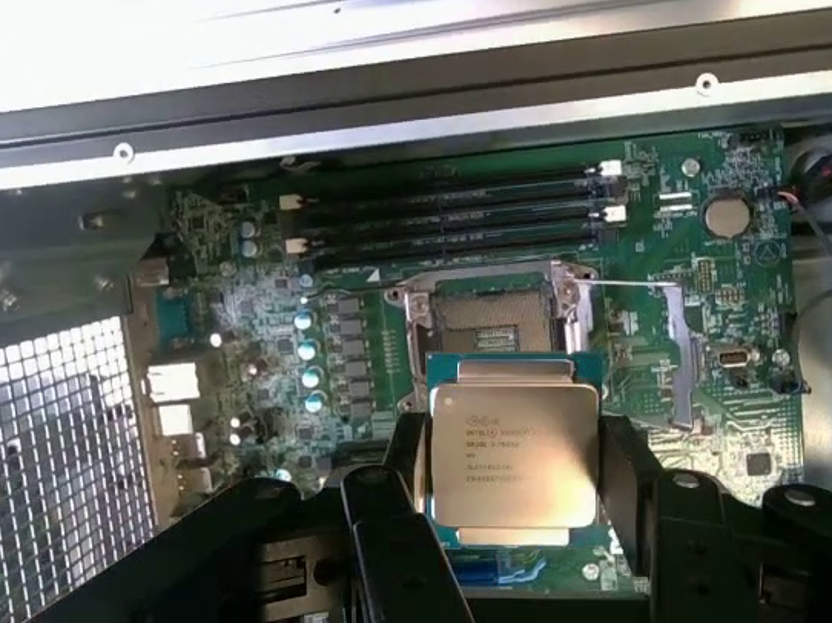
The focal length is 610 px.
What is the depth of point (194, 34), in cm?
32.2
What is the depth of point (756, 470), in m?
0.29
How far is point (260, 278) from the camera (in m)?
0.30
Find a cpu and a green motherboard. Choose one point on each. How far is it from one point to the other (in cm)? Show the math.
Cpu: pixel (511, 454), depth ≈ 13.9 cm
Green motherboard: pixel (247, 301), depth ≈ 30.1 cm
Gap across the image ≈ 12.1 cm
Depth gap = 30.1 - 13.9 = 16.2 cm
Total distance = sqrt(gap across the image^2 + depth gap^2) = sqrt(12.1^2 + 16.2^2) = 20.2 cm
